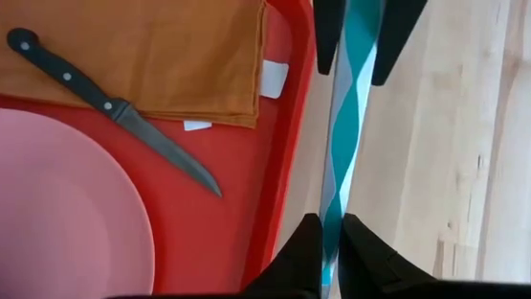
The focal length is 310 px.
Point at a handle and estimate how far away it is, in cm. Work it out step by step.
Location: (24, 42)
Edges: (9, 31), (120, 110)
Apparent size = sqrt((120 - 9)^2 + (110 - 31)^2) = 136 px
Real size: about 10.8 cm
Distance = focal length * real size / apparent size = 310 * 10.8 / 136 = 24.6 cm
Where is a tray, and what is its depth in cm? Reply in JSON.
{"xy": [215, 233], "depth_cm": 27.4}
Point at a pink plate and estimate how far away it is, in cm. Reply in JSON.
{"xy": [71, 248], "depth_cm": 25.5}
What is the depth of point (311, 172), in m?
0.293
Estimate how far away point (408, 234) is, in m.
0.298
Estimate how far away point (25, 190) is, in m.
0.255
